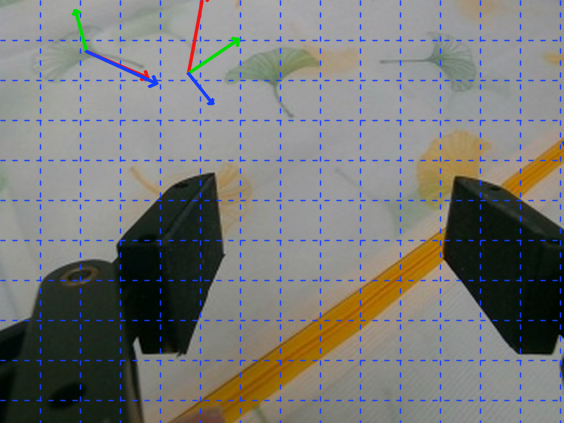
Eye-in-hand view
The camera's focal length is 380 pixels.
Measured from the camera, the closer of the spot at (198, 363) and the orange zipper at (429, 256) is the spot at (198, 363).
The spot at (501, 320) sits 8.2 centimetres from the camera.
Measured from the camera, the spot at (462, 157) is 19.1 centimetres away.
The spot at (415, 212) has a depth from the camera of 17.3 centimetres.
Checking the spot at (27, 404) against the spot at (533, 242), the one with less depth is the spot at (27, 404).
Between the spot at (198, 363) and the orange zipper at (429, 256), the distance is 10.2 centimetres.
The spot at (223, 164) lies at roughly 18.9 centimetres from the camera.
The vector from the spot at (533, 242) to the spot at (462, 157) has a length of 13.0 centimetres.
